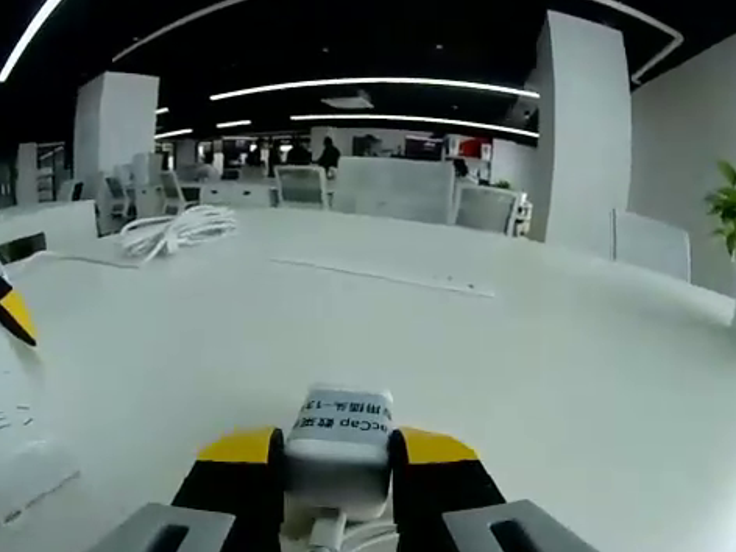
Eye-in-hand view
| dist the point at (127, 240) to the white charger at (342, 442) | 47.0 centimetres |
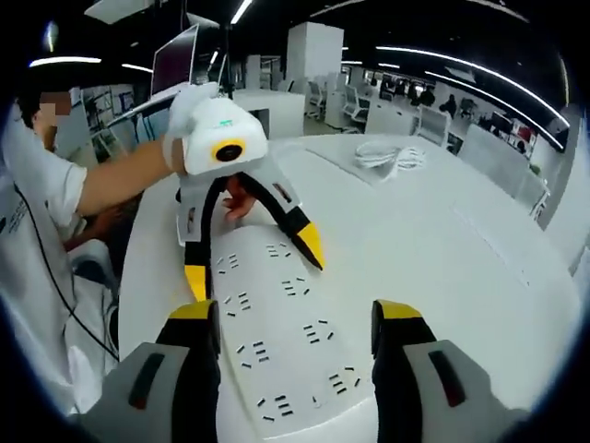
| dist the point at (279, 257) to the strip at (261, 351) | 9.0 centimetres |
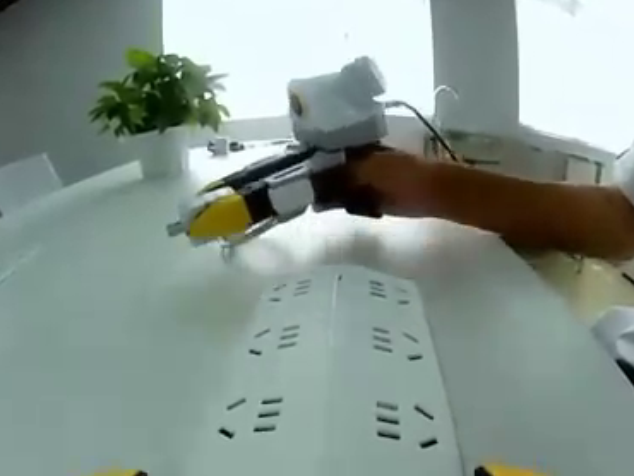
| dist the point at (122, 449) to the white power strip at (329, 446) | 9.8 centimetres |
